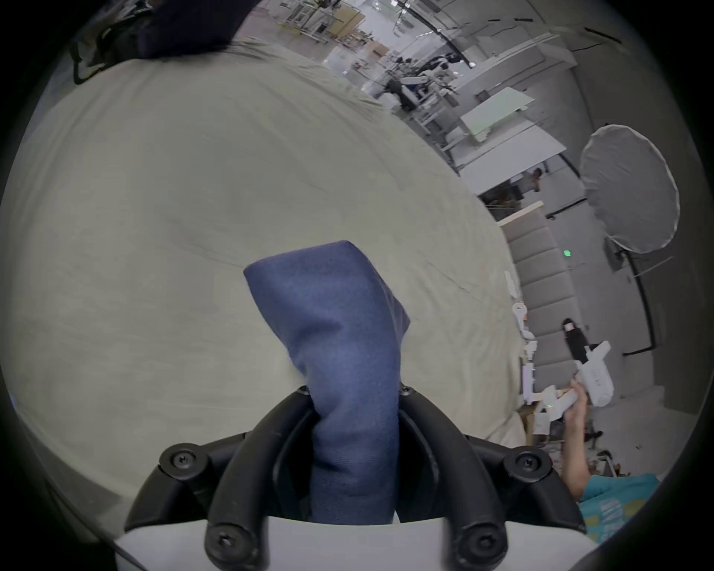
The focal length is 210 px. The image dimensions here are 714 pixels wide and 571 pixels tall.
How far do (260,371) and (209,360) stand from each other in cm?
4.3

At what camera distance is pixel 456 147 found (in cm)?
325.2

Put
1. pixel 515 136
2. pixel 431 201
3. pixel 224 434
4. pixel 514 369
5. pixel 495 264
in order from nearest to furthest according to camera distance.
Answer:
pixel 224 434 < pixel 431 201 < pixel 514 369 < pixel 495 264 < pixel 515 136

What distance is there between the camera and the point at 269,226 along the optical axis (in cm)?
20.3

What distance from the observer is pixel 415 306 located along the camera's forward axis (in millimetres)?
307

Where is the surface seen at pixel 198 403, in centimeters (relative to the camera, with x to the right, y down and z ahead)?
(-12.0, 8.8, 11.4)

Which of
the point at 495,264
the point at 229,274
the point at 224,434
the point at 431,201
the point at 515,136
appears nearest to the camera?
the point at 224,434

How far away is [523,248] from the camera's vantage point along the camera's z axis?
1073mm

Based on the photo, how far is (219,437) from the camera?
113 mm

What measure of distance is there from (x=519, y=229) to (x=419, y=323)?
135.7 centimetres

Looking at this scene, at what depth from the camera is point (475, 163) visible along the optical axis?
2.711 m

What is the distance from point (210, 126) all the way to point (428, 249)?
421mm

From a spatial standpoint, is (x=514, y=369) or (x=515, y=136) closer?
(x=514, y=369)

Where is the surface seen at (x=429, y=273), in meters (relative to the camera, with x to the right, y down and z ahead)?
(0.130, -0.023, 0.366)

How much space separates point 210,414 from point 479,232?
0.928m

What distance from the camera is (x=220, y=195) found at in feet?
0.580

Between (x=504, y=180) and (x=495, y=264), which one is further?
(x=504, y=180)

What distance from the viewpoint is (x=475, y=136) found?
2667 mm

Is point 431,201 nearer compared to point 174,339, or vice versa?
point 174,339

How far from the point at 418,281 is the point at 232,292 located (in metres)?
0.268

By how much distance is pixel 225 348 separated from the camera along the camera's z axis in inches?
5.64

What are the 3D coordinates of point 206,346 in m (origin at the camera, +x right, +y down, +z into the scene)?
(-0.118, 0.047, 0.135)

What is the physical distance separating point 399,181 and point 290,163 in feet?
0.866
